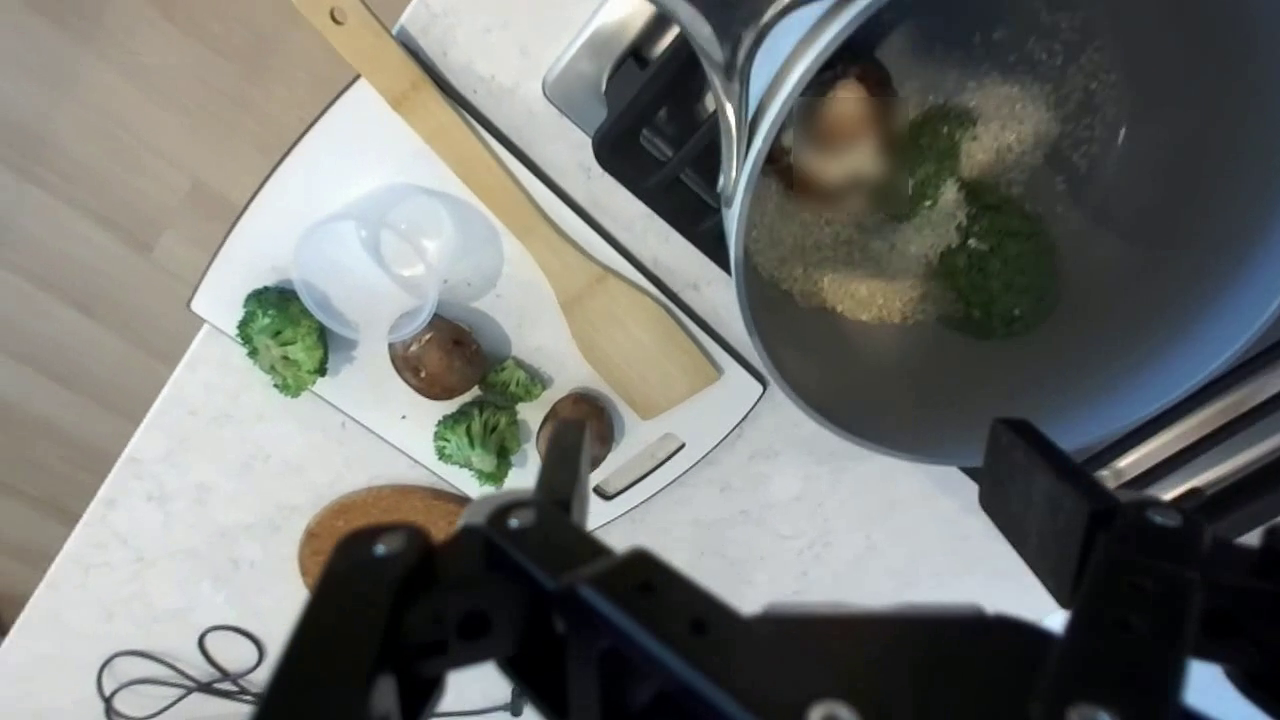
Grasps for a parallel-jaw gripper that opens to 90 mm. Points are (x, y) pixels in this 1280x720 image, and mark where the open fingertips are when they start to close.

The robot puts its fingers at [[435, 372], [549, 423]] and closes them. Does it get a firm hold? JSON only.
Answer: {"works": false, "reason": "finger_hits_object"}

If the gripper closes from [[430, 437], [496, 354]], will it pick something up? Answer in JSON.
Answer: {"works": false, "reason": "slips"}

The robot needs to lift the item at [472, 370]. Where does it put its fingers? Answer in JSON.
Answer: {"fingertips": [[375, 318], [502, 367]]}

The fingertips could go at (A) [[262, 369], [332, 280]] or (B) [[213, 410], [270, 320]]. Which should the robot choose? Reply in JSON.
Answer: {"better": "A", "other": "finger_hits_object"}

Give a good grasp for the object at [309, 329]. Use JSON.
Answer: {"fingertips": [[230, 286], [356, 361]]}

